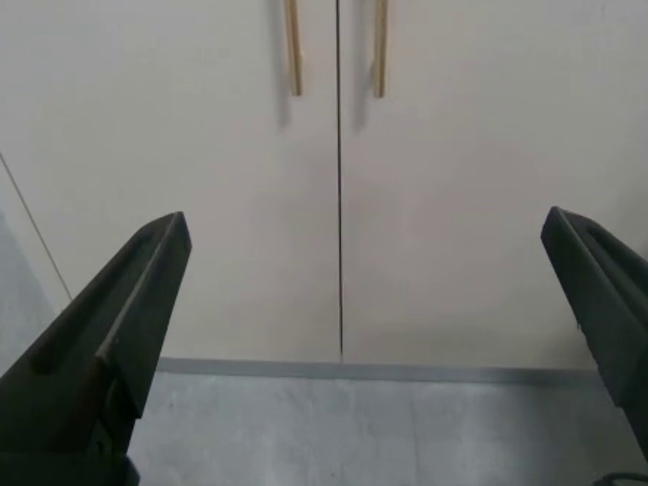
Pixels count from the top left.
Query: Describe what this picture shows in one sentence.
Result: Two dark gripper fingers are in front of a closed pale double-door cabinet with gold-coloured bar handles, standing over a grey floor.
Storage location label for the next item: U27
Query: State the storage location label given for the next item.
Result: Location U27
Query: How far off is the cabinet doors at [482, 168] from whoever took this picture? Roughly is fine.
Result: Around 51 cm.
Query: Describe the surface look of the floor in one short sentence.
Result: The floor is grey with a mottled, concrete-like look.
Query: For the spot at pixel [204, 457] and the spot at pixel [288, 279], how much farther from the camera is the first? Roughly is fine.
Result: Around 11 cm.
